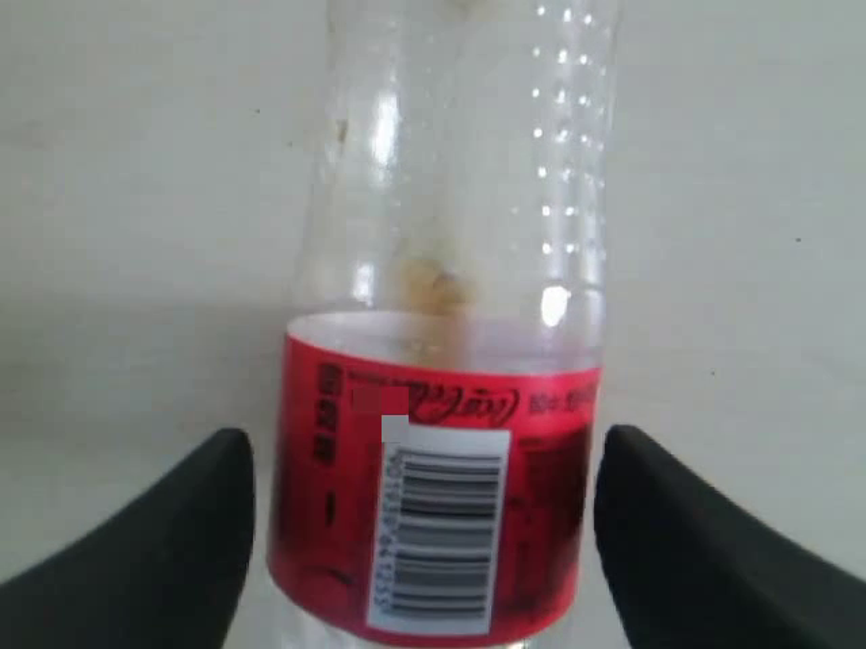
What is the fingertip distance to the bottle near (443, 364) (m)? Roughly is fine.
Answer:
0.03 metres
